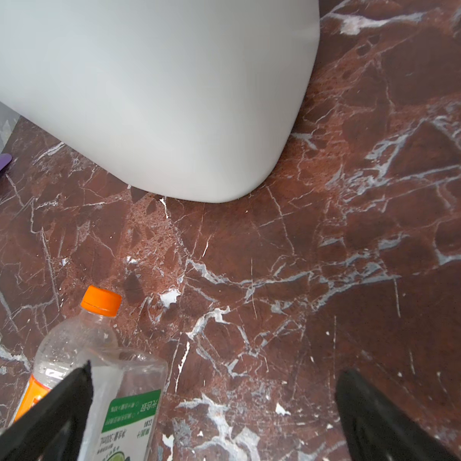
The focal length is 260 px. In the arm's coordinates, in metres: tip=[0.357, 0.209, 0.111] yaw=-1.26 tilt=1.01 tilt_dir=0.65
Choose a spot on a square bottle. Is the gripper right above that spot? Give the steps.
Square bottle: pixel (126, 407)
Going straight down, the gripper lands at: (278, 374)
Offset right in the image ~ -0.090 m
Offset up in the image ~ -0.017 m
Image right, in the arm's axes = (cos(yaw), sin(yaw)) = (cos(-1.26), sin(-1.26)) = (0.306, -0.952)
Image up, in the arm's axes = (-sin(yaw), cos(yaw)) = (0.952, 0.306)
Move = offset right * image right + offset up * image up = -0.090 * (0.306, -0.952) + (-0.017) * (0.952, 0.306) = (-0.044, 0.080) m
New position = tip + move = (0.357, 0.209) + (-0.044, 0.080) = (0.313, 0.289) m
Distance to move = sqrt((-0.044)**2 + 0.080**2) = 0.091 m
Lined up (within 0.02 m)? 0.091 >= 0.02, so no
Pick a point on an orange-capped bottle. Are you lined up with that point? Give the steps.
Orange-capped bottle: pixel (79, 339)
Going straight down, the gripper lands at: (278, 374)
Offset right in the image ~ -0.138 m
Offset up in the image ~ 0.023 m
Image right, in the arm's axes = (cos(yaw), sin(yaw)) = (cos(-1.26), sin(-1.26)) = (0.306, -0.952)
Image up, in the arm's axes = (-sin(yaw), cos(yaw)) = (0.952, 0.306)
Move = offset right * image right + offset up * image up = -0.138 * (0.306, -0.952) + 0.023 * (0.952, 0.306) = (-0.020, 0.138) m
New position = tip + move = (0.357, 0.209) + (-0.020, 0.138) = (0.337, 0.347) m
Distance to move = sqrt((-0.020)**2 + 0.138**2) = 0.139 m
Lined up (within 0.02 m)? 0.139 >= 0.02, so no
